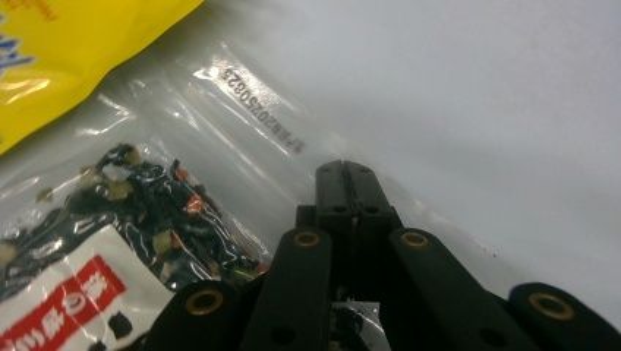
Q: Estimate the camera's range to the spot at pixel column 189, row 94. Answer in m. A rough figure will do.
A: 0.13 m
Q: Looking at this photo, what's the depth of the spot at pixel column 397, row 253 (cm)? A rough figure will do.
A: 7 cm
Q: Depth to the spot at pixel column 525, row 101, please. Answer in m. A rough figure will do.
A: 0.13 m
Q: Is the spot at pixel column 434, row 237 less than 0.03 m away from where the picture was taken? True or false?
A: False
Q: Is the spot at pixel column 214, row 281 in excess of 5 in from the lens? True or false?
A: False
